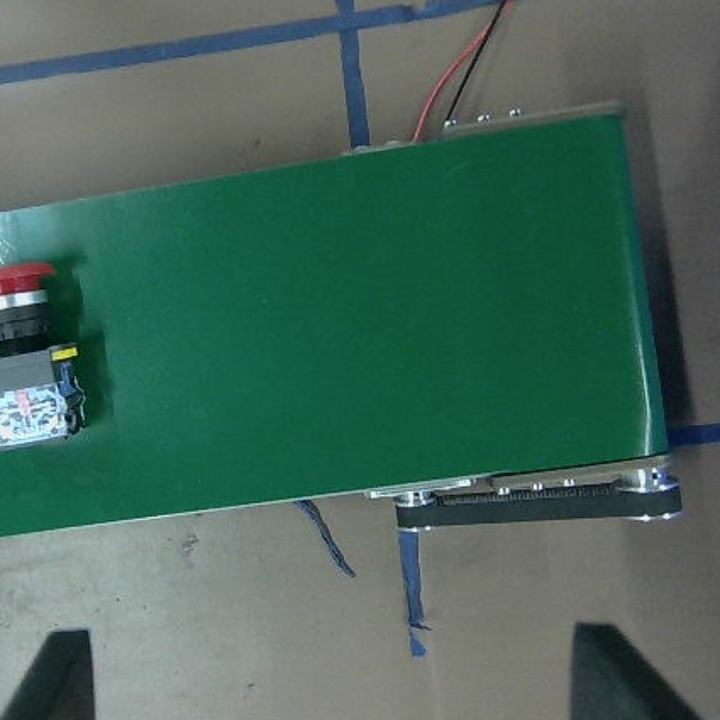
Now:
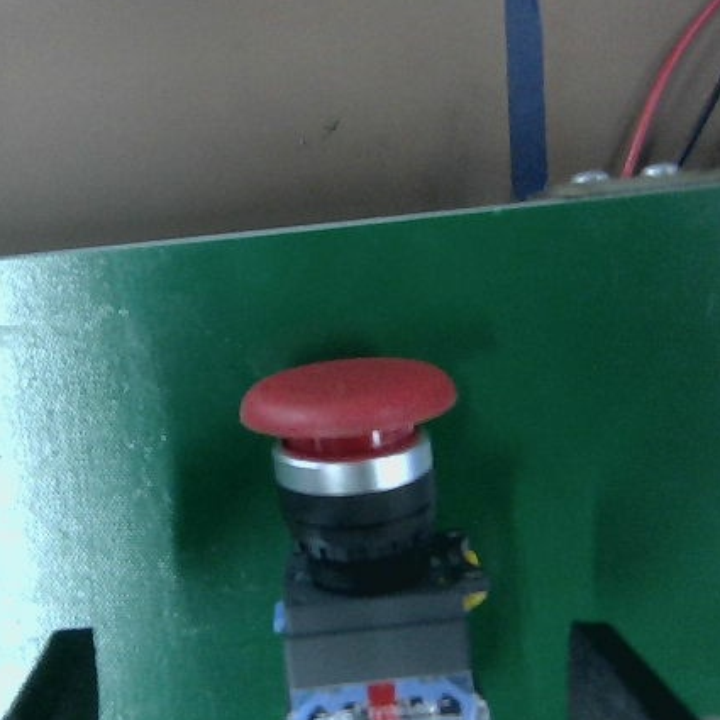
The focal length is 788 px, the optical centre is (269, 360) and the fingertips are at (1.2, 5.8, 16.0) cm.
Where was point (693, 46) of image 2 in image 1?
[446, 85]
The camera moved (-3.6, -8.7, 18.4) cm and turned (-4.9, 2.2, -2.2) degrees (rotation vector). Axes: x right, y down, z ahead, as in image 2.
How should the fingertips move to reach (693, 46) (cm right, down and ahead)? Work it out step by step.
Match in image 1: (446, 85)
Lens distortion: small
With the camera's turn undone = (446, 85) rotated by (4.9, -2.2, 2.2) degrees = (432, 16)
Shift in x = 432 − 693 = -261 px
Pixels from centre = 432 − 269 = 163 px
Depth = (focal length × move right − pixels from centre × move ahead) / shift = (788 × (-3.6) − 163 × 18.4) / (-261) = (-2836.8 − 2999.2) / (-261) = -5836 / (-261) = 22.4 cm
Right of the camera = (x − centre x) × depth / focal length = (693 − 269) × 22.4 / 788 = 12.1 cm
Down from the camera = (y − centre y) × depth / focal length = (46 − 360) × 22.4 / 788 = -8.9 cm
Offset = (right, down, depth) − fingertips = (12.1, -8.9, 22.4) − (1.2, 5.8, 16.0) = (10.9, -14.7, 6.4) cm
Between the fingers? no
